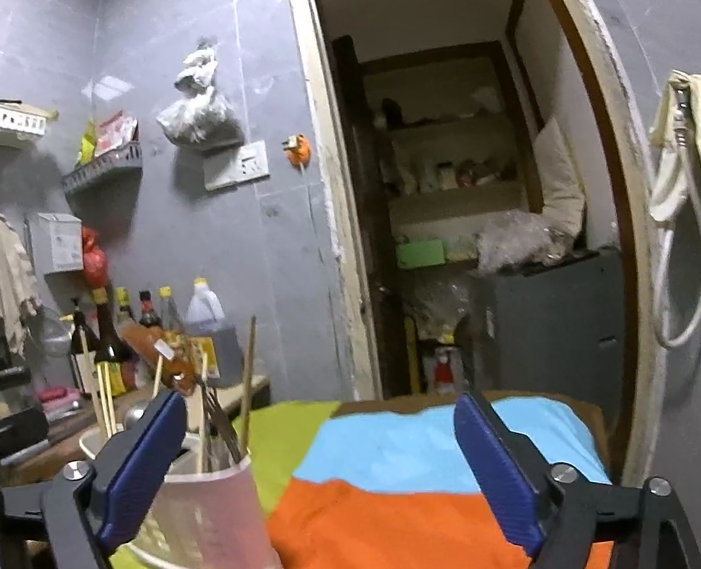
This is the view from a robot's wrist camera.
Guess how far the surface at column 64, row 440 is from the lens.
about 48.6 cm
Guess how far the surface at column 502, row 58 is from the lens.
about 172.1 cm
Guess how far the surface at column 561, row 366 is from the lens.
about 105.9 cm
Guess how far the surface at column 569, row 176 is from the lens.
about 132.7 cm
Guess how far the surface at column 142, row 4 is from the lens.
about 85.8 cm
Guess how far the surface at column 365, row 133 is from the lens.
about 154.8 cm
